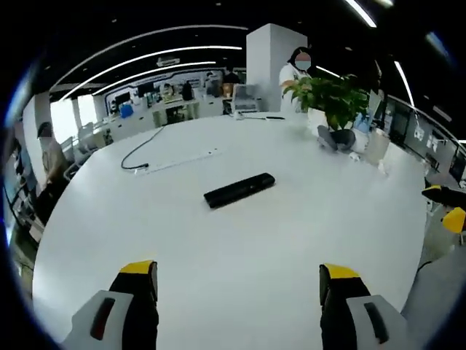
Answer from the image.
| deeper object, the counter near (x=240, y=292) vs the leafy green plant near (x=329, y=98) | The leafy green plant |
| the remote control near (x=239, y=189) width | 0.037 metres |
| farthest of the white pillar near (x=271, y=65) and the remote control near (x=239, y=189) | The white pillar |
